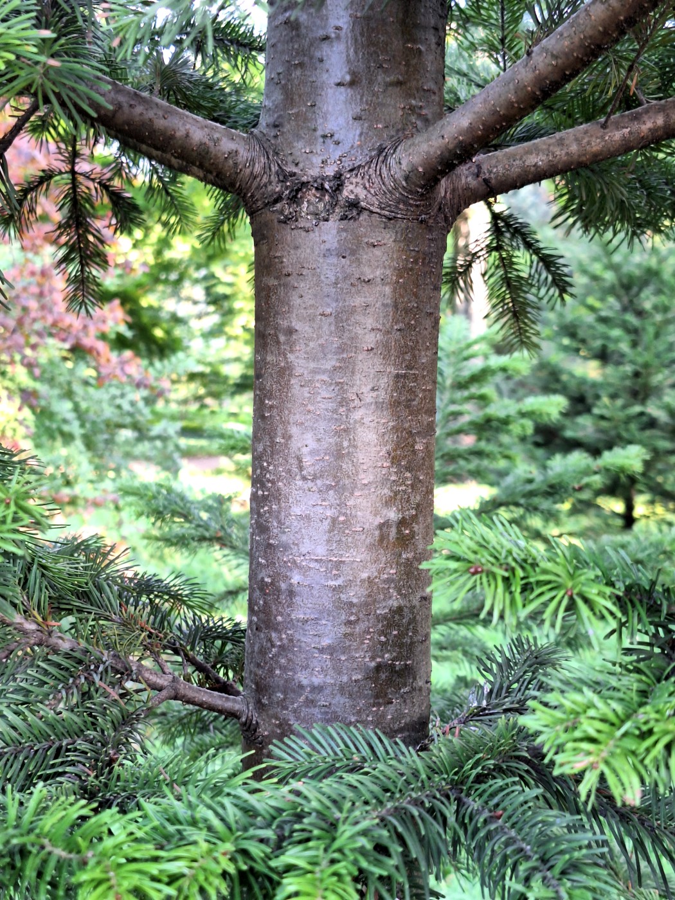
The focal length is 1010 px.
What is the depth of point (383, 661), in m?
0.862
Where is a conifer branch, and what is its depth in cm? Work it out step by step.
Position in the image: (188, 142)
Endpoints: (92, 87), (278, 186)
Span in pixels = √((278 − 92)² + (186 − 87)²) = 211 px
True span ≈ 18.0 cm
Distance = focal length × true span ÷ span in pixels = 1010 × 18.0 ÷ 211 = 86.2 cm
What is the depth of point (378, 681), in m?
0.861
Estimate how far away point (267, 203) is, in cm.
87.8
